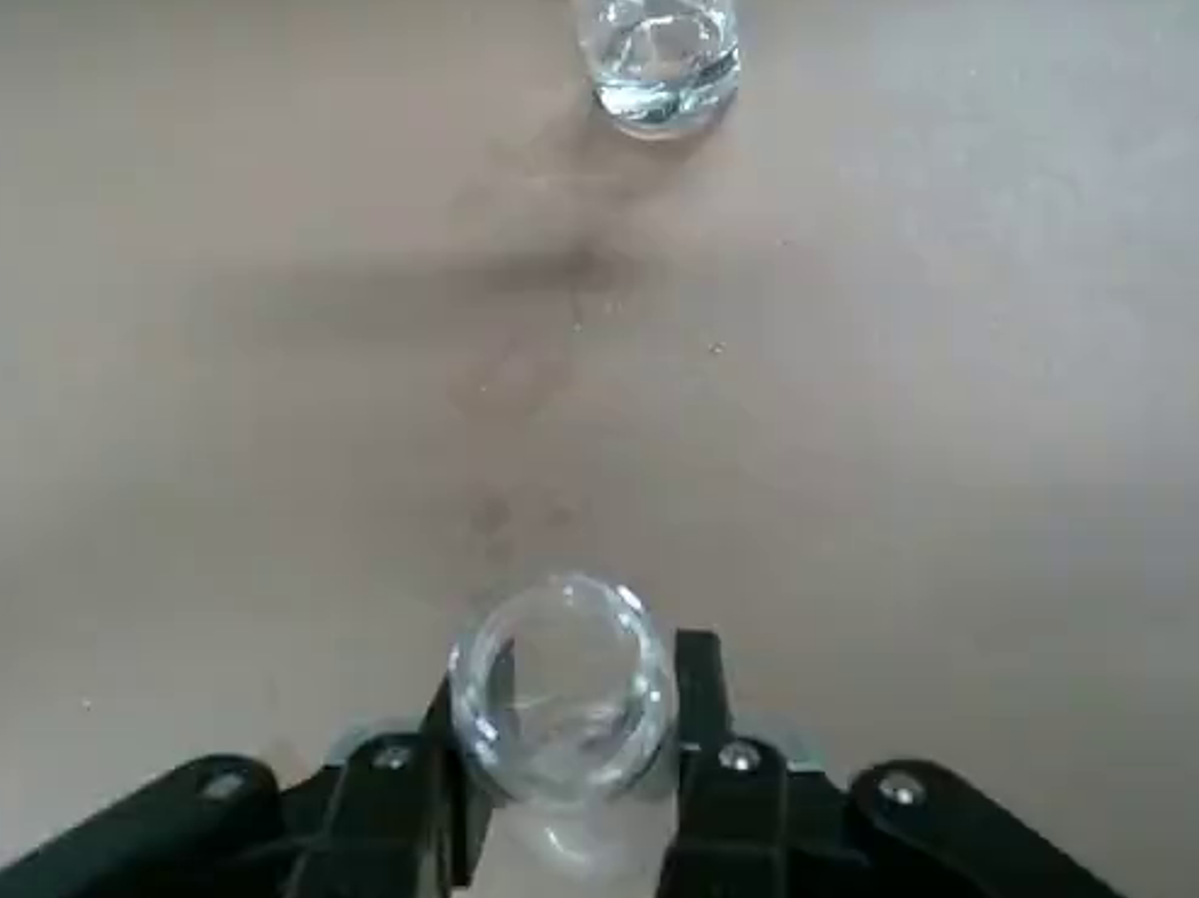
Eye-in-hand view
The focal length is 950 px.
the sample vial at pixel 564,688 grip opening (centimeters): 2.8
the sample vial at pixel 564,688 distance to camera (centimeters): 12.4
